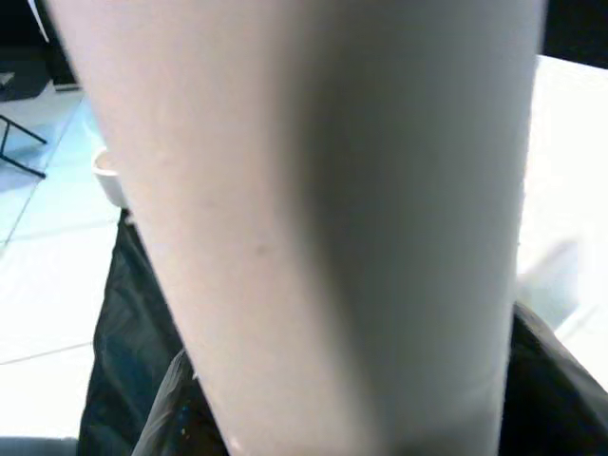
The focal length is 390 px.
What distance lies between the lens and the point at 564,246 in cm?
30.8

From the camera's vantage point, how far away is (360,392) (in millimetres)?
53

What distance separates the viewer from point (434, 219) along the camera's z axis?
0.044m

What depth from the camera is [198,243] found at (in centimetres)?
4.8

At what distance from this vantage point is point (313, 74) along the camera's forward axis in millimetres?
37

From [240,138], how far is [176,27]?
0.040 ft

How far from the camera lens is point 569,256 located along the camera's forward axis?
11.78 inches

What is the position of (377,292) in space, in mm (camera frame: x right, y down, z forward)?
(9, 8, 46)

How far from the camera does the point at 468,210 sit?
4.6cm

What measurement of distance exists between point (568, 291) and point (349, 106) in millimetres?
301

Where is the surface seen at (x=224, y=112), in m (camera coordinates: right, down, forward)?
(-0.008, -0.011, 0.039)

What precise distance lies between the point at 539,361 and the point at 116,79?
0.074 meters

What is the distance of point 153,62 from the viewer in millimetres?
39

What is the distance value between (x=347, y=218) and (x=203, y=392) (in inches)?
1.54

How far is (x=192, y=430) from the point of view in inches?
2.25

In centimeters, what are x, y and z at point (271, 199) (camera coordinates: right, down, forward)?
(-0.4, -0.3, 4.2)
